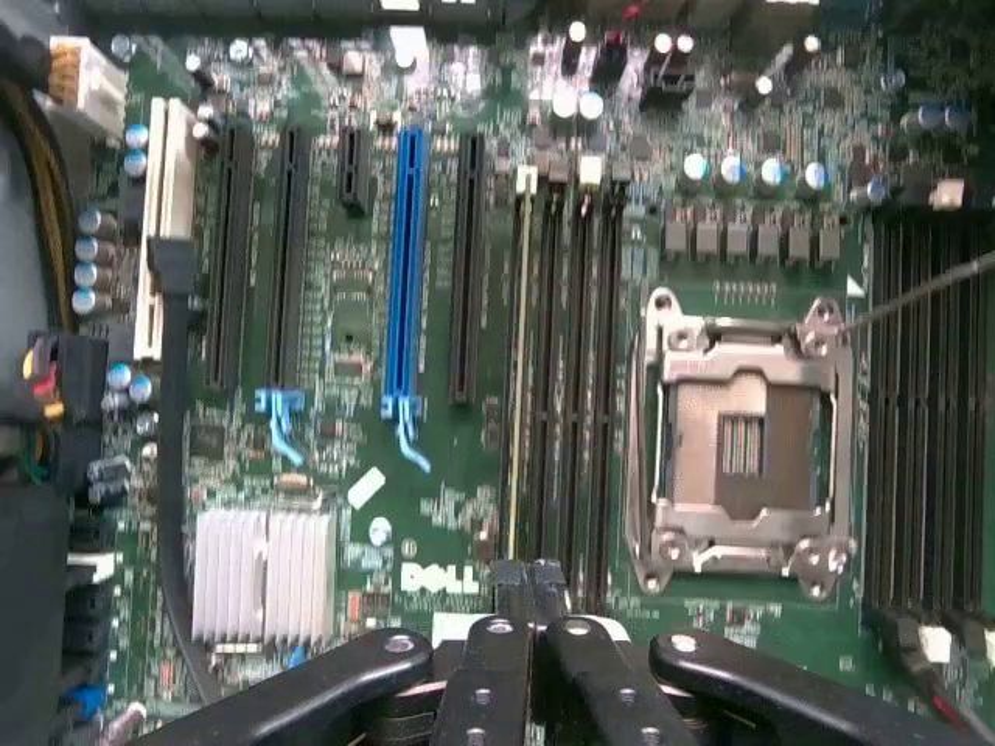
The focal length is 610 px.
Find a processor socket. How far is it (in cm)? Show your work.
Location: (740, 403)
Opposite edges: (739, 570), (746, 320)
Span in the image = sqrt((746 - 739)^2 + (570 - 320)^2) = 250 px
Actual span ≈ 8.3 cm
Depth = focal length * actual span / span in the image = 610 * 8.3 / 250 = 20.3 cm
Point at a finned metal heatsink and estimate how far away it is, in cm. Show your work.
Location: (265, 575)
Opposite edges: (194, 575), (331, 579)
Span in the image = sqrt((331 - 194)^2 + (579 - 575)^2) = 137 px
Actual span ≈ 4.5 cm
Depth = focal length * actual span / span in the image = 610 * 4.5 / 137 = 20.0 cm
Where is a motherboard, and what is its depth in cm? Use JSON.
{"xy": [534, 280], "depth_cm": 20.9}
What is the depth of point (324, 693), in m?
0.085
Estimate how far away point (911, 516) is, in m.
0.203
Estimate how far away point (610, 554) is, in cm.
20.7
